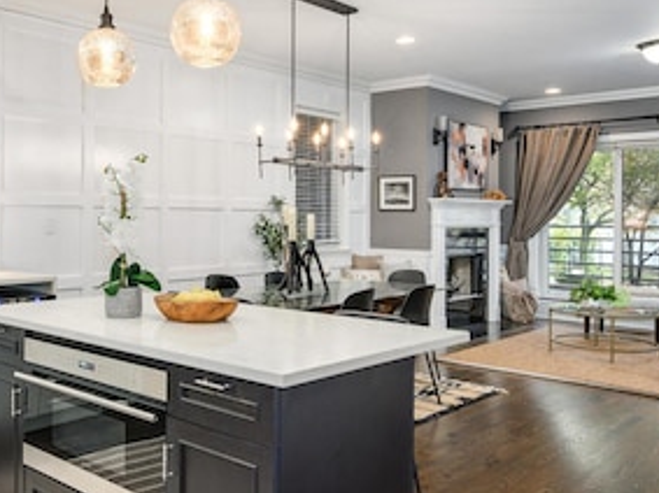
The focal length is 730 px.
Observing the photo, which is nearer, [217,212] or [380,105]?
[217,212]

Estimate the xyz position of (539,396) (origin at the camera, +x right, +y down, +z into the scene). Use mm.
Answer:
(1428, 1073, 5688)

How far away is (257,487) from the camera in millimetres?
1851

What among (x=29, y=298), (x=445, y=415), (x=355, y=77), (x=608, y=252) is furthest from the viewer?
(x=608, y=252)

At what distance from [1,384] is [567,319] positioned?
27.2ft

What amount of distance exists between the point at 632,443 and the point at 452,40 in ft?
11.5

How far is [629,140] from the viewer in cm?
967

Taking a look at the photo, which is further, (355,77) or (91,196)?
(355,77)

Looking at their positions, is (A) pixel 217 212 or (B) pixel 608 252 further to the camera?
(B) pixel 608 252

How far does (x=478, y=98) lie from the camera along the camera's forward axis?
30.8ft

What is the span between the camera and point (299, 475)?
1894mm

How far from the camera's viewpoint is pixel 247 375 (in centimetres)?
184

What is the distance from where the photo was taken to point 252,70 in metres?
6.81

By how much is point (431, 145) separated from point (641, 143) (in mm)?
2822

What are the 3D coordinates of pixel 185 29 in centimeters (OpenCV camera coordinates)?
(-52, -77, 251)

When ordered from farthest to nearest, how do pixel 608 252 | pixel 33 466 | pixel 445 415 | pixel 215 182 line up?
pixel 608 252
pixel 215 182
pixel 445 415
pixel 33 466

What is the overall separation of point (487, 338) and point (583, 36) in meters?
3.18

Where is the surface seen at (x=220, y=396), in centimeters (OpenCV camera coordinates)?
(-30, 40, 192)

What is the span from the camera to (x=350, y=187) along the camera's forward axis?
329 inches

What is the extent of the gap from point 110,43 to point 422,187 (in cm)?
586

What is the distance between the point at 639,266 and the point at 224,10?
8317mm

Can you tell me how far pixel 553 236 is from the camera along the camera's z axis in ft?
33.5

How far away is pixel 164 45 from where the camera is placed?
5825 mm
